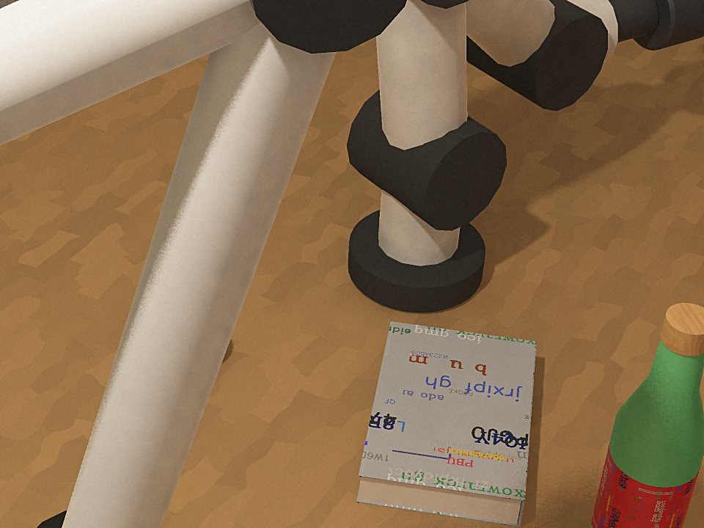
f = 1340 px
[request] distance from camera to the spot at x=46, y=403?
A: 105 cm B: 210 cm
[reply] A
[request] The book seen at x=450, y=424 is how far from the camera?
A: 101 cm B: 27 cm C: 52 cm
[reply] A
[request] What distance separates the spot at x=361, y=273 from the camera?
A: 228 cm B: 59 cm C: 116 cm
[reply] C
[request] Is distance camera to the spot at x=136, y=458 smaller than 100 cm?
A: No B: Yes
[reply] B
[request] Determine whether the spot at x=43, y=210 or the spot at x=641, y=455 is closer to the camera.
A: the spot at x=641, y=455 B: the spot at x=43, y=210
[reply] A
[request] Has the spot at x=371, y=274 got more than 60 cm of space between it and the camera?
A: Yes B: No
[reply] A
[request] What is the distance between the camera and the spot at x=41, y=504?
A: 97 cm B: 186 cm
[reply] A
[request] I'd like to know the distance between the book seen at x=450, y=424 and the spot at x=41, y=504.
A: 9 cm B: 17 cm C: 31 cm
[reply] C
